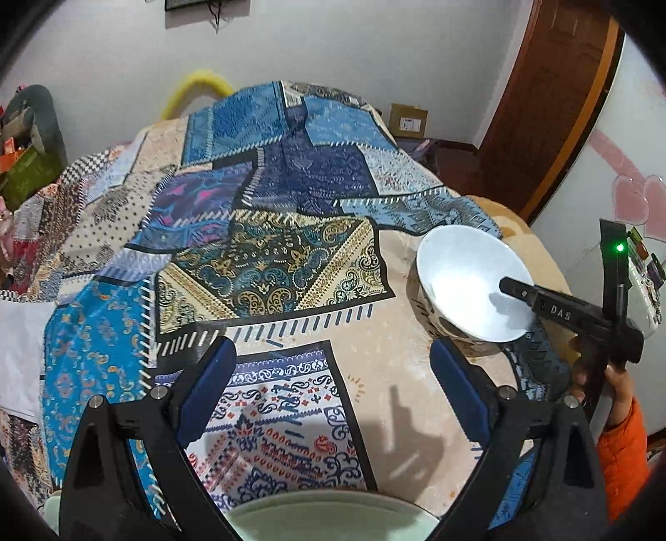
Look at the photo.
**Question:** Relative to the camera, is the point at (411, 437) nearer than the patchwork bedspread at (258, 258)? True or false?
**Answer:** true

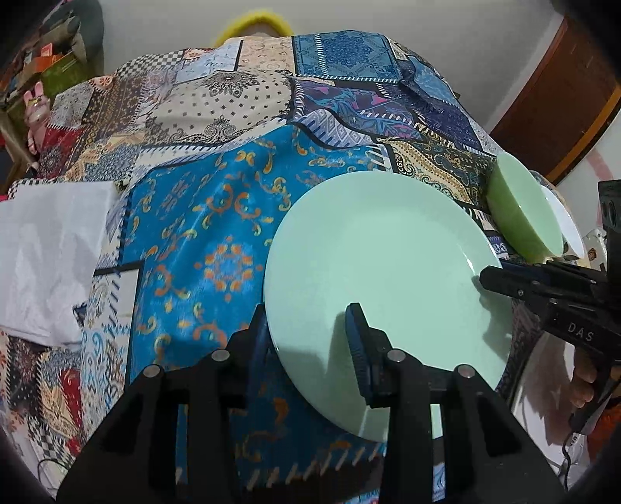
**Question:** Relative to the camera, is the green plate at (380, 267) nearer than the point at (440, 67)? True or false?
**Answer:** true

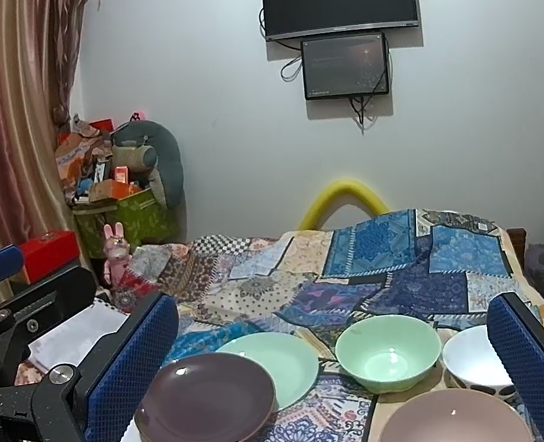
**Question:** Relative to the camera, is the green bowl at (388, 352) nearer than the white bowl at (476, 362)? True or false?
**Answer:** false

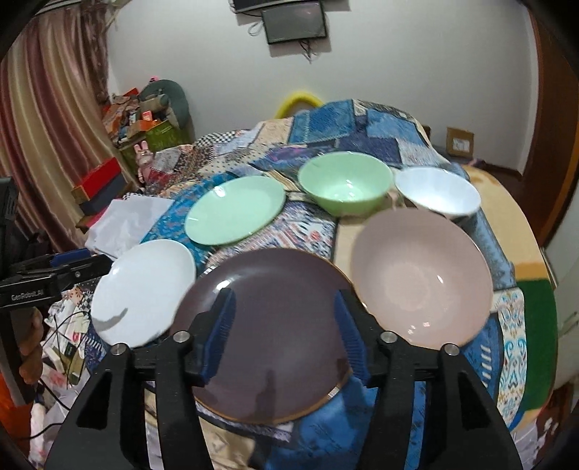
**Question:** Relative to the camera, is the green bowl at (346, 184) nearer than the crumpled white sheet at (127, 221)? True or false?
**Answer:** true

